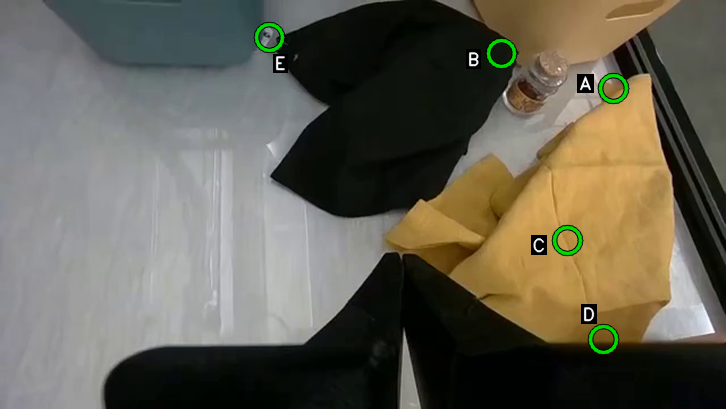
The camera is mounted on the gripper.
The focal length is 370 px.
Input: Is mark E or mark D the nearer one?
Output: Mark D.
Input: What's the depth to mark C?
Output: 0.286 m.
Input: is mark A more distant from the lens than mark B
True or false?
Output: True.
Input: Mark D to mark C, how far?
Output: 0.082 m.
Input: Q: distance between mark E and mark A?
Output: 0.382 m.
